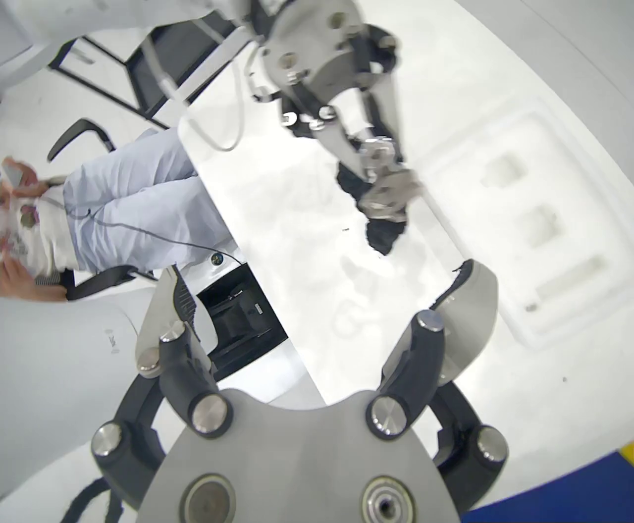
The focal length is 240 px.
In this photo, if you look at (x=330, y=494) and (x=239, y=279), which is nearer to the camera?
(x=330, y=494)

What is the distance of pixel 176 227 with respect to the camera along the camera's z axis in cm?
70.5

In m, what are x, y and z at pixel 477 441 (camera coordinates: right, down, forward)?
(0.049, 0.055, 0.063)

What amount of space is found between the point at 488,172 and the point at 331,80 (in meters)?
0.305

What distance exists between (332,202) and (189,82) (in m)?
1.460

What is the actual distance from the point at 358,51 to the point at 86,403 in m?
0.460

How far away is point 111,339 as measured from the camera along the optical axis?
325 millimetres

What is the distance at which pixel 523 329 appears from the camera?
317 mm

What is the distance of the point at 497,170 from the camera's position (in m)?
0.334

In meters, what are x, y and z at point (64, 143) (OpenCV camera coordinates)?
(-0.825, -0.361, 0.732)

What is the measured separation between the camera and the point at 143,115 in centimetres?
90.5

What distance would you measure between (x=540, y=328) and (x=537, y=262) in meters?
0.094

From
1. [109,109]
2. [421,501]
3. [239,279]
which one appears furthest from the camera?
[109,109]

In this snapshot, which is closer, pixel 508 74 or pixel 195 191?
pixel 508 74

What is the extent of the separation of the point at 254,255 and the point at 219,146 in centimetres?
26.8

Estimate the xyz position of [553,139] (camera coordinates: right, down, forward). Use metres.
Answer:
(0.355, -0.162, 0.311)

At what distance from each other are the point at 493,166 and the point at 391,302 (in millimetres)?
263

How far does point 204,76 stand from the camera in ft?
4.263

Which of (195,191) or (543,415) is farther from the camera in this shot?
(195,191)

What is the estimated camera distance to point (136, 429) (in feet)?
0.223

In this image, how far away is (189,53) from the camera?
85.9cm

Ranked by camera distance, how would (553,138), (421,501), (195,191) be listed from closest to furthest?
(421,501)
(553,138)
(195,191)

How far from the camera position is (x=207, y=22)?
842 millimetres
